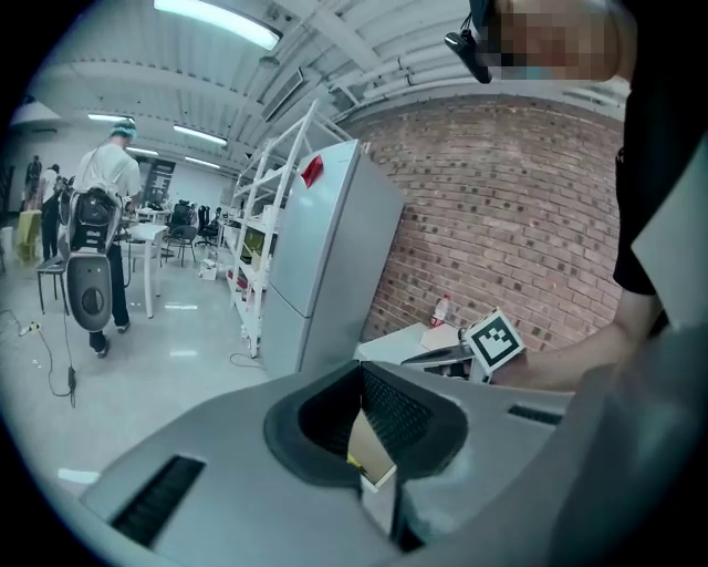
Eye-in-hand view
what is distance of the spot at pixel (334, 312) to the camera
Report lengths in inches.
36.2 inches
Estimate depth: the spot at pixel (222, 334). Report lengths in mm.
1259 millimeters
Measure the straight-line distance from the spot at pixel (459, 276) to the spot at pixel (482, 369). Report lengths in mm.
821 millimeters
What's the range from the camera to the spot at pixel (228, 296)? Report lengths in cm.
188.9 centimeters
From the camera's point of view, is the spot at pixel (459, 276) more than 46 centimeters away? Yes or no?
Yes
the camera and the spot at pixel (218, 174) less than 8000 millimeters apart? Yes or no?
Yes
